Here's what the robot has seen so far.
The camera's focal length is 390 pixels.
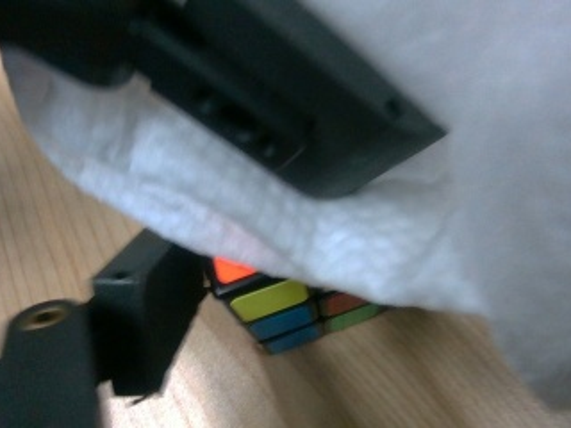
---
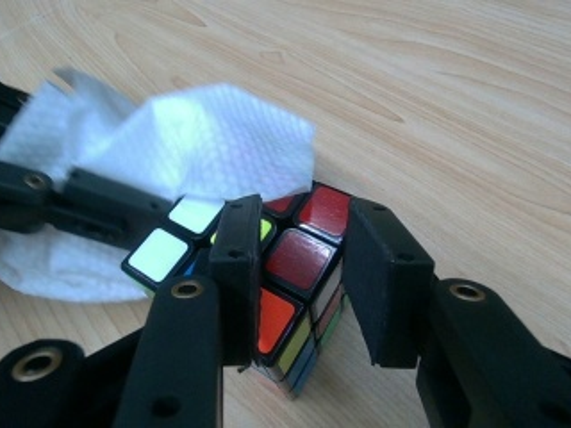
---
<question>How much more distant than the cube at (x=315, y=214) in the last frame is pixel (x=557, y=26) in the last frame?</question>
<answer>Pixel (x=557, y=26) in the last frame is 13.9 centimeters farther back.</answer>
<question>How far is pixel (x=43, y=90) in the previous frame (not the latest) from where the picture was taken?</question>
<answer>That's 6.1 centimeters.</answer>
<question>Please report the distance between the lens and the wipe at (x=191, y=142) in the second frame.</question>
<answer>That's 12.7 centimeters.</answer>
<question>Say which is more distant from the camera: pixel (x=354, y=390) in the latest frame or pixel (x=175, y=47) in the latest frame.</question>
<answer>Pixel (x=175, y=47) in the latest frame is deeper.</answer>
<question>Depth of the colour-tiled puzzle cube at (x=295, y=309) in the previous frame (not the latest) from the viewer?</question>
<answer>The colour-tiled puzzle cube at (x=295, y=309) in the previous frame (not the latest) sits about 10.2 centimeters away.</answer>
